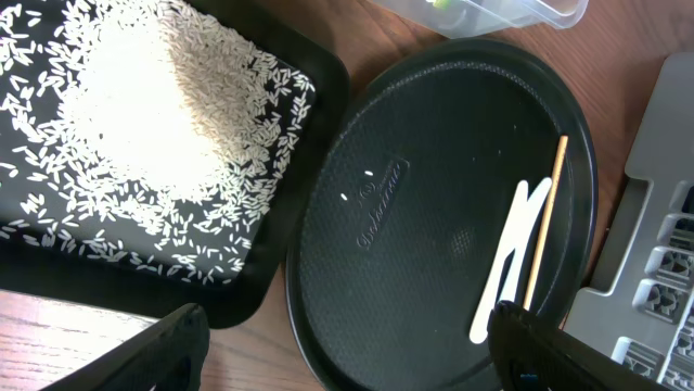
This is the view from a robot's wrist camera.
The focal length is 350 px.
**Lateral shift needed to align the end effector with the black rectangular tray at (41, 272)?**
left: 17.4 centimetres

**Advance the TCP 5 centimetres along its approach direction: would it remain short of the black rectangular tray at (41, 272)? Reply YES or NO.**
YES

